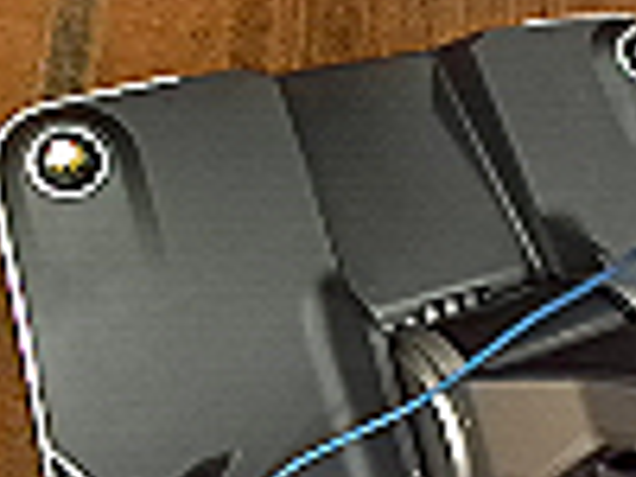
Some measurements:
1. Guess how far the surface at (60, 454) is from the lens. (in cm) Return JSON.
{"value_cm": 38.2}
2. For the log: distance between the surface at (327, 289) and the surface at (60, 454)? (in cm) Return JSON.
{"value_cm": 21.2}
3. If I'm looking through this camera, how far away is the surface at (486, 257)? (in cm) Return JSON.
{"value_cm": 50.2}
4. Which is farther out, the surface at (47, 365) or the surface at (575, 47)? Return JSON.
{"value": "surface at (575, 47)"}
5. If you stretched a string from the surface at (47, 365) straight to the surface at (435, 346), how long would it be? (in cm) Return JSON.
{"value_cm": 26.0}
6. Depth reading at the surface at (518, 219)? (in cm) Return JSON.
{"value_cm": 51.1}
